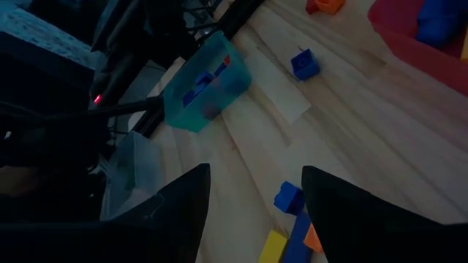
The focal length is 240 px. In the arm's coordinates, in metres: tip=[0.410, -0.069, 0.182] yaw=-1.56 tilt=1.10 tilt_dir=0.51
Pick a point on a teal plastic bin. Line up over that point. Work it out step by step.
Teal plastic bin: pixel (191, 117)
Where the gripper would land: (382, 227)
Gap right in the picture: about -0.260 m
Gap up in the picture: about 0.223 m
Picture right, in the arm's axes = (cos(yaw), sin(yaw)) = (cos(-1.56), sin(-1.56)) = (0.011, -1.000)
Picture up, in the arm's axes = (-sin(yaw), cos(yaw)) = (1.000, 0.011)
Move = gap right * picture right + gap up * picture up = -0.260 * (0.011, -1.000) + 0.223 * (1.000, 0.011) = (0.220, 0.262) m
Target = tip + move = (0.410, -0.069) + (0.220, 0.262) = (0.630, 0.193) m
Distance to move = sqrt(0.220^2 + 0.262^2) = 0.342 m
Lined up before the move (within 0.02 m)? 0.342 >= 0.02, so no
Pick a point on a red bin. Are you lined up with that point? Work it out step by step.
Red bin: pixel (392, 15)
Where the gripper would land: (382, 227)
Gap right in the picture: about 0.081 m
Gap up in the picture: about 0.200 m
Picture right, in the arm's axes = (cos(yaw), sin(yaw)) = (cos(-1.56), sin(-1.56)) = (0.011, -1.000)
Picture up, in the arm's axes = (-sin(yaw), cos(yaw)) = (1.000, 0.011)
Move = gap right * picture right + gap up * picture up = 0.081 * (0.011, -1.000) + 0.200 * (1.000, 0.011) = (0.201, -0.079) m
Target = tip + move = (0.410, -0.069) + (0.201, -0.079) = (0.611, -0.148) m
Distance to move = sqrt(0.201^2 + (-0.079)^2) = 0.216 m
Lined up (within 0.02 m)? 0.216 >= 0.02, so no
